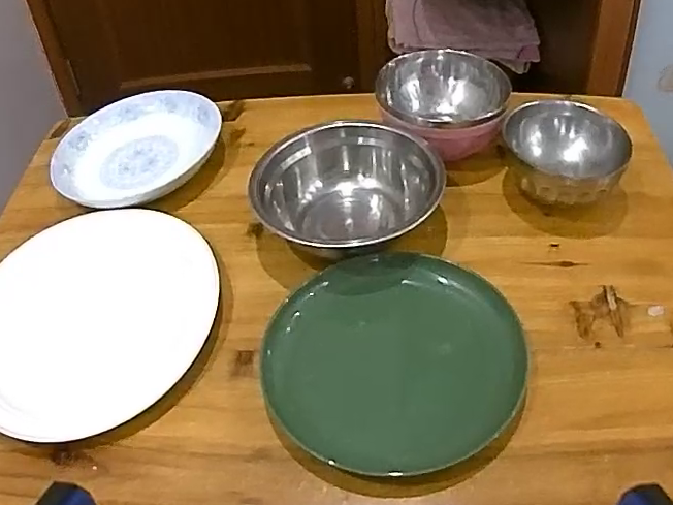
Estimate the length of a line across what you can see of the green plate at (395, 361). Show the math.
Actual size: about 17.6 cm
Edges: (261, 364), (527, 364)
Apparent size = 527 - 261 = 266 px
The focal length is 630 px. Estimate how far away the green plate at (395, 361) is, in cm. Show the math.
Distance = focal length * actual size / apparent size = 630 * 17.6 / 266 = 41.7 cm
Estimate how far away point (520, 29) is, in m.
1.090
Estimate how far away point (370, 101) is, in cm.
63.3
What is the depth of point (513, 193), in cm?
53.2
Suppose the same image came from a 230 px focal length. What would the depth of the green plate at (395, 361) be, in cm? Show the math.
Distance = focal length * actual size / apparent size = 230 * 17.6 / 266 = 15.2 cm
